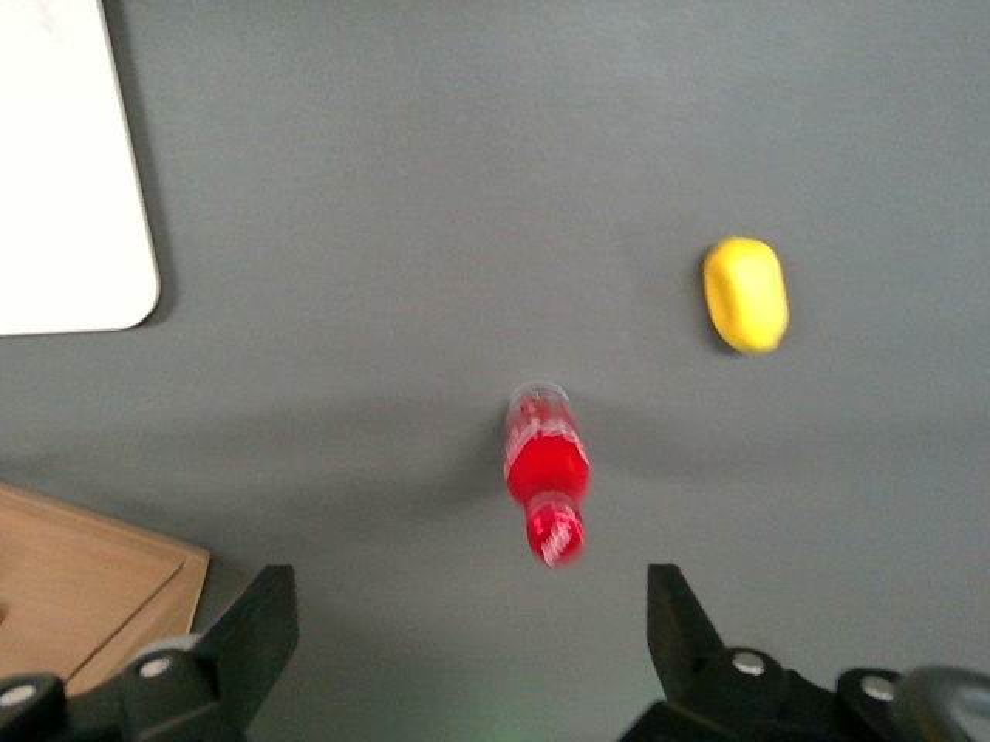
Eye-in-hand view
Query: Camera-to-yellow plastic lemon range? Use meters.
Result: 0.409
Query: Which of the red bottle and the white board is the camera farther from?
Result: white board
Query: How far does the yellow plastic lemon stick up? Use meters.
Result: 0.034
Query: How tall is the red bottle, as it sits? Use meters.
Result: 0.187
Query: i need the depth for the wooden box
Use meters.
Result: 0.418
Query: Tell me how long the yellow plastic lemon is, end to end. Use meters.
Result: 0.083
